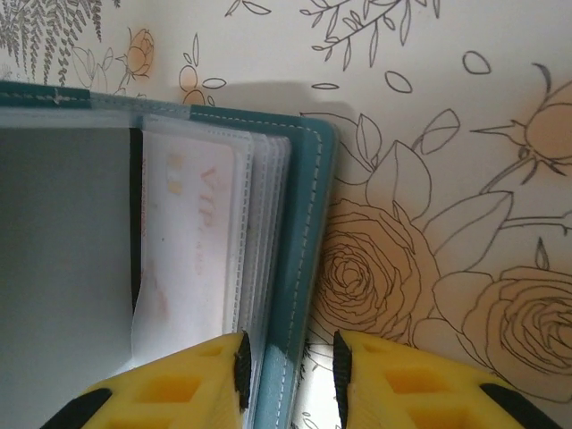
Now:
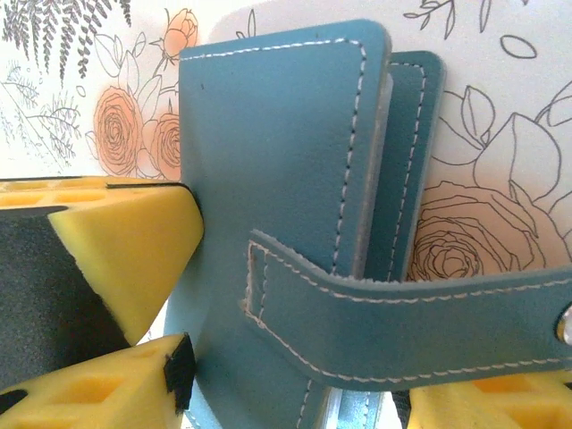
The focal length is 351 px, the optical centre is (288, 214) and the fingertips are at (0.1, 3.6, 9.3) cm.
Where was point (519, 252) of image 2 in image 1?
[401, 266]
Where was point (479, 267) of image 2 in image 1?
[370, 278]
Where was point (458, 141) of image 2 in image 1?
[354, 163]
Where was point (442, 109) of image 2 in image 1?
[342, 134]
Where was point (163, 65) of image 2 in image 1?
[126, 79]
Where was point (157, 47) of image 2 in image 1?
[122, 63]
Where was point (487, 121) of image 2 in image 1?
[376, 146]
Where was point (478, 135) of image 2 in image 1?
[369, 158]
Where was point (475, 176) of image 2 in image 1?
[366, 196]
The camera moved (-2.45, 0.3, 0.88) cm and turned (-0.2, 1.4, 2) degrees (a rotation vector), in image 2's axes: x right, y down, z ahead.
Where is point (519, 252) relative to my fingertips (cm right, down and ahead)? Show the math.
Same point in image 1: (401, 266)
Lens distortion: small
With the camera's turn undone = (401, 266) rotated by (0.2, -1.4, -2) degrees = (393, 261)
Parallax in x = 393 - 519 = -126 px
Pixels from centre = 393 - 288 = 105 px
Depth = (focal length * move right - pixels from centre * move ahead) / parallax = (351 * (-2.45) - 105 * 0.88) / (-126) = (-859.95 - 92.4) / (-126) = -952.35 / (-126) = 7.6 cm
Right of the camera = (x - centre x) * depth / focal length = (519 - 288) * 7.6 / 351 = 5.0 cm
Down from the camera = (y - centre y) * depth / focal length = (252 - 214) * 7.6 / 351 = 0.8 cm
Offset = (right, down, depth) - fingertips = (5.0, 0.8, 7.6) - (0.1, 3.6, 9.3) = (4.9, -2.8, -1.7) cm
Would closing now pinch that exact spot? no
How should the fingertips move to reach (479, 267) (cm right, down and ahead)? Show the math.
Same point in image 1: (370, 278)
Lens distortion: small
With the camera's turn undone = (370, 278) rotated by (0.2, -1.4, -2) degrees = (363, 274)
Parallax in x = 363 - 479 = -116 px
Pixels from centre = 363 - 288 = 75 px
Depth = (focal length * move right - pixels from centre * move ahead) / parallax = (351 * (-2.45) - 75 * 0.88) / (-116) = (-859.95 - 66) / (-116) = -925.95 / (-116) = 8.0 cm
Right of the camera = (x - centre x) * depth / focal length = (479 - 288) * 8.0 / 351 = 4.4 cm
Down from the camera = (y - centre y) * depth / focal length = (267 - 214) * 8.0 / 351 = 1.2 cm
Offset = (right, down, depth) - fingertips = (4.4, 1.2, 8.0) - (0.1, 3.6, 9.3) = (4.3, -2.4, -1.3) cm
Would closing now pinch that exact spot? no
